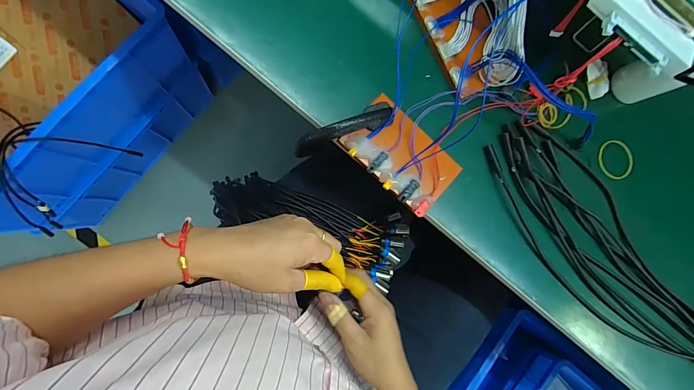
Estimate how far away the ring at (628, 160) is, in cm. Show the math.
Edge pixels: (615, 139), (615, 180)
Actual size: about 4.8 cm
Apparent size = 180 - 139 = 41 px
Focal length: about 360 px
Depth = focal length * actual size / apparent size = 360 * 4.8 / 41 = 42.1 cm
